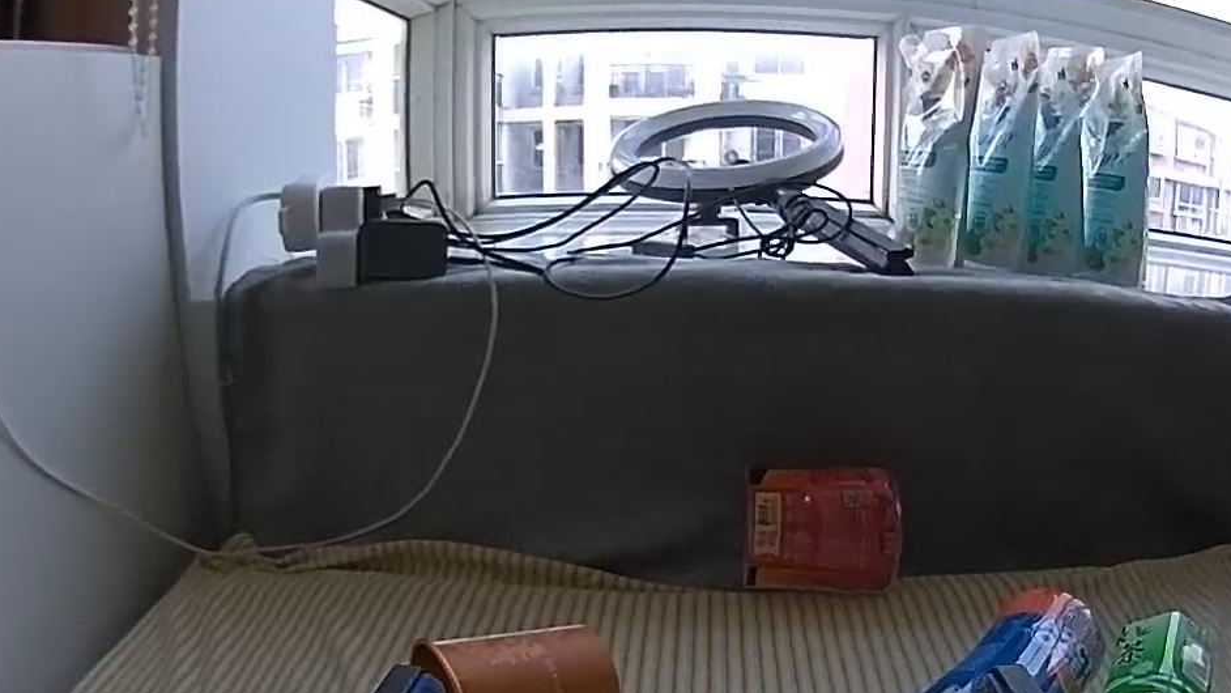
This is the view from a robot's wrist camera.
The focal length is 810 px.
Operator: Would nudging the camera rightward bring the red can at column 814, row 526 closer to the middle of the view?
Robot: yes
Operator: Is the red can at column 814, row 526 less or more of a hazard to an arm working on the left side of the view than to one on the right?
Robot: less
